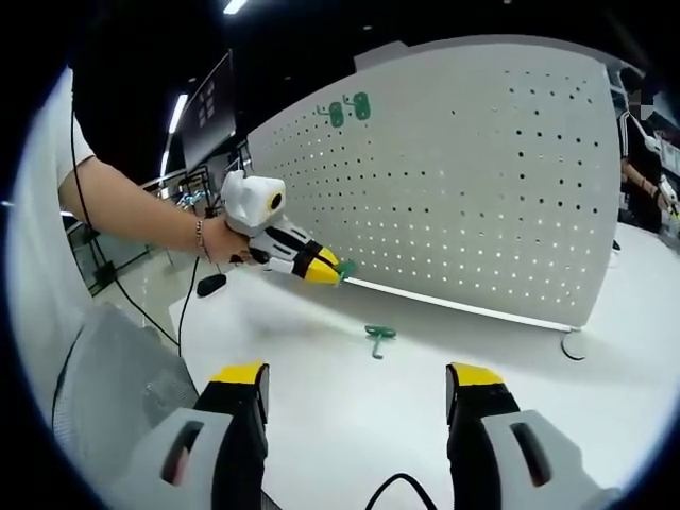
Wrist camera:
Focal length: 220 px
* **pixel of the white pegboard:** x=468, y=191
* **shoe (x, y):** Not in view.
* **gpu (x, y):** Not in view.
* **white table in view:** True.
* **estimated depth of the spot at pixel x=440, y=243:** 30.0 centimetres.
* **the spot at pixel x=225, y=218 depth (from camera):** 26.7 centimetres.
